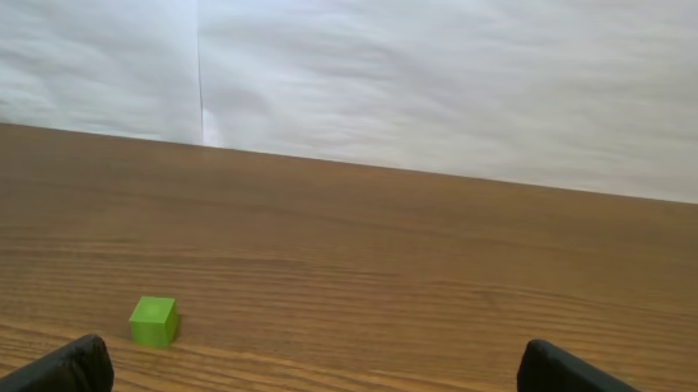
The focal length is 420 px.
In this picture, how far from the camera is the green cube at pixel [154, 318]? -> It's 12.1 inches away.
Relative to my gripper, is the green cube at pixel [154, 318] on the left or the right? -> The green cube at pixel [154, 318]? left.
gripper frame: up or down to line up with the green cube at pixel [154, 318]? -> Shift down.
